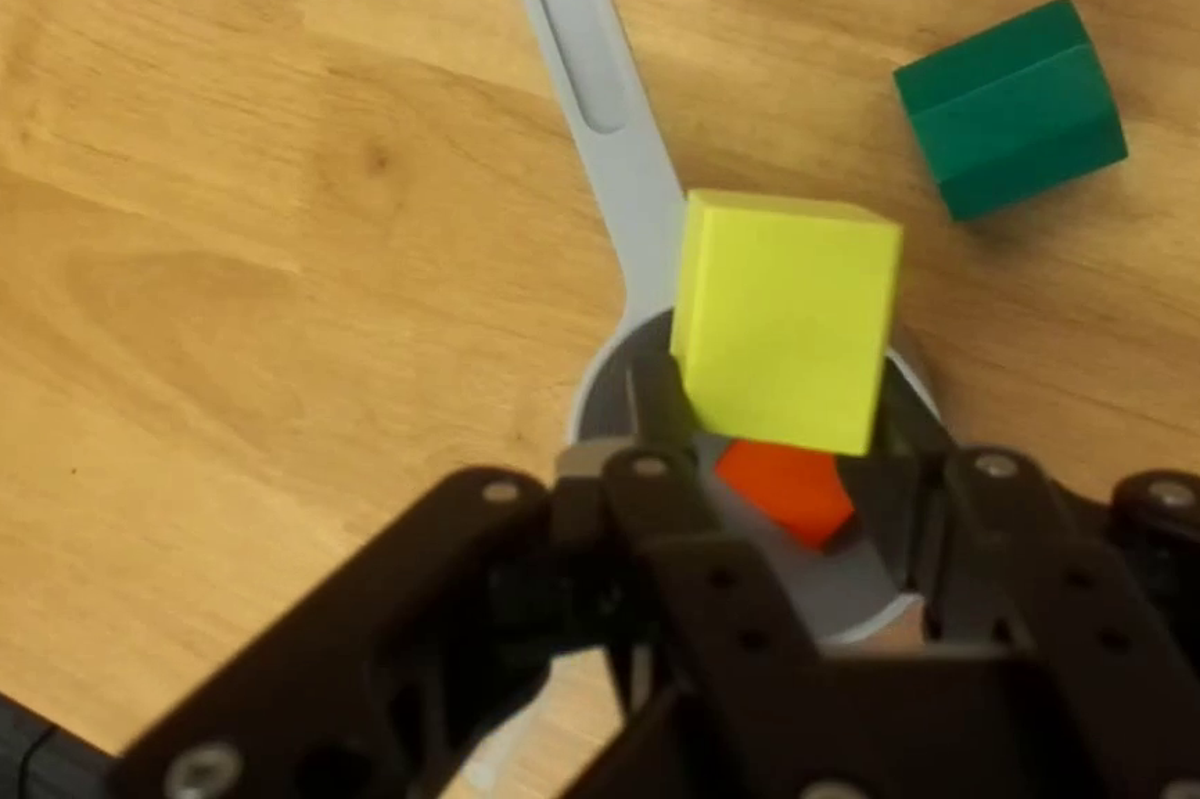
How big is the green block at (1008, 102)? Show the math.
True size ≈ 3.6 cm
Opposite edges: (980, 33), (1044, 190)
Size in the image = √((1044 − 980)² + (190 − 33)²) = 170 px
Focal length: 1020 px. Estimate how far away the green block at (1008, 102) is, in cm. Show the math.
Distance from the camera = focal length × true size / size in the image = 1020 × 3.6 / 170 = 21.6 cm
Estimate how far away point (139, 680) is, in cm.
39.2
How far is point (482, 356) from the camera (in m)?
0.309
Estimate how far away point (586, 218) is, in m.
0.289
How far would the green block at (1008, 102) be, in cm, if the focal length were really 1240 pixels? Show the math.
Distance from the camera = focal length × true size / size in the image = 1240 × 3.6 / 170 = 26.3 cm
